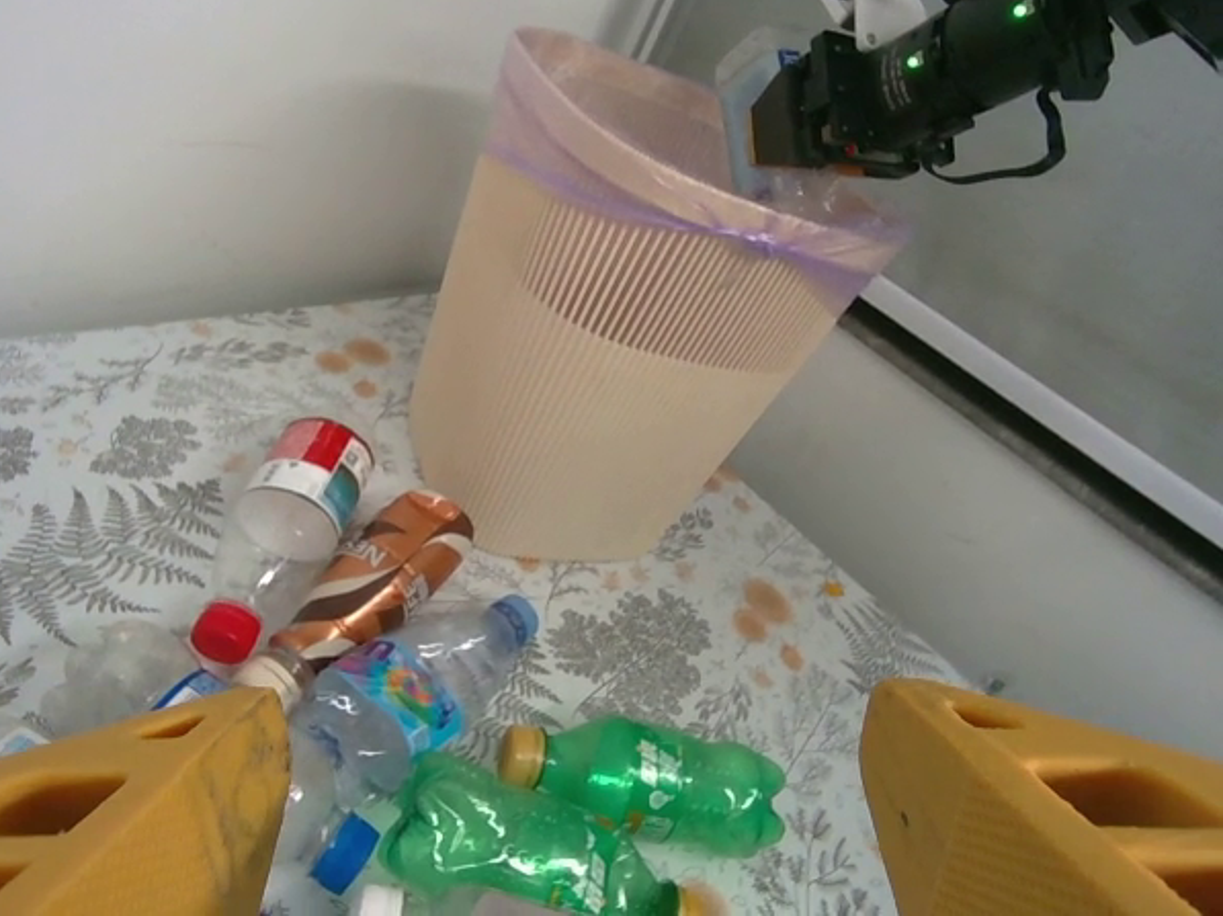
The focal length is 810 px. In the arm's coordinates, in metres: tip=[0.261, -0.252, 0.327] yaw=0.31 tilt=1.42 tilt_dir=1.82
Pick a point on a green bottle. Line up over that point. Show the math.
Green bottle: pixel (660, 783)
Going straight down, the gripper lands: below the image
Gap right in the image ≈ 0.159 m
Gap up in the image ≈ 0.179 m
Image right, in the arm's axes = (cos(yaw), sin(yaw)) = (cos(0.31), sin(0.31)) = (0.952, 0.305)
Image up, in the arm's axes = (-sin(yaw), cos(yaw)) = (-0.305, 0.952)
Move = gap right · image right + gap up · image up = 0.159 · (0.952, 0.305) + 0.179 · (-0.305, 0.952) = (0.097, 0.219) m
Target = tip + move = (0.261, -0.252) + (0.097, 0.219) = (0.358, -0.033) m
Distance to move = √(0.097² + 0.219²) = 0.240 m
Lined up already (within 0.02 m)? 0.240 ≥ 0.02, so no
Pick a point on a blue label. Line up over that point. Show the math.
Blue label: pixel (388, 671)
Going straight down, the gripper lands: below the image
Gap right in the image ≈ 0.010 m
Gap up in the image ≈ 0.207 m
Image right, in the arm's axes = (cos(yaw), sin(yaw)) = (cos(0.31), sin(0.31)) = (0.952, 0.305)
Image up, in the arm's axes = (-sin(yaw), cos(yaw)) = (-0.305, 0.952)
Move = gap right · image right + gap up · image up = 0.010 · (0.952, 0.305) + 0.207 · (-0.305, 0.952) = (-0.054, 0.200) m
Target = tip + move = (0.261, -0.252) + (-0.054, 0.200) = (0.207, -0.052) m
Distance to move = √((-0.054)² + 0.200²) = 0.207 m
Lined up already (within 0.02 m)? 0.207 ≥ 0.02, so no
